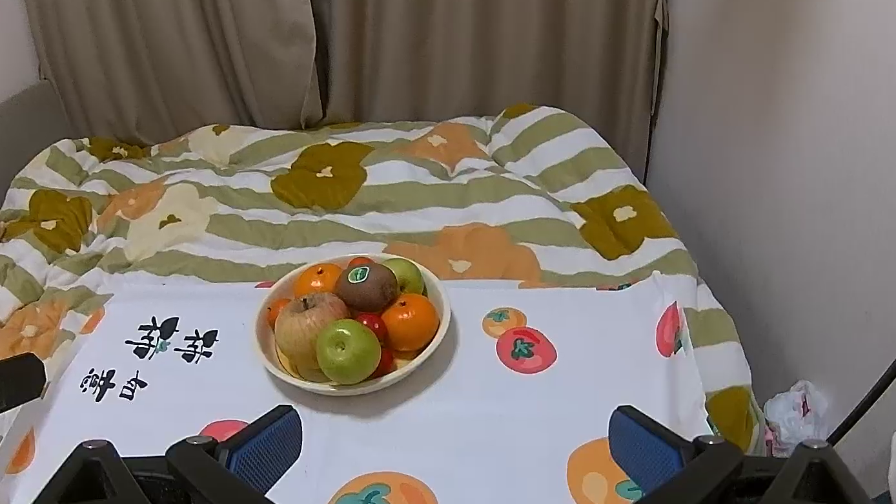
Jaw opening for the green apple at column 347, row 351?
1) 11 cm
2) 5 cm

2) 5 cm

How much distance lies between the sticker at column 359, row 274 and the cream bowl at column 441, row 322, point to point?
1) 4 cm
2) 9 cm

2) 9 cm

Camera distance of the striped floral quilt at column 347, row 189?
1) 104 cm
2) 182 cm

1) 104 cm

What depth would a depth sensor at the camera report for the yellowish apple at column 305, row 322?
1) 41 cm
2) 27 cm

1) 41 cm

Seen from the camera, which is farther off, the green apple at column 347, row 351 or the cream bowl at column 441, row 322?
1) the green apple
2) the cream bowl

2) the cream bowl

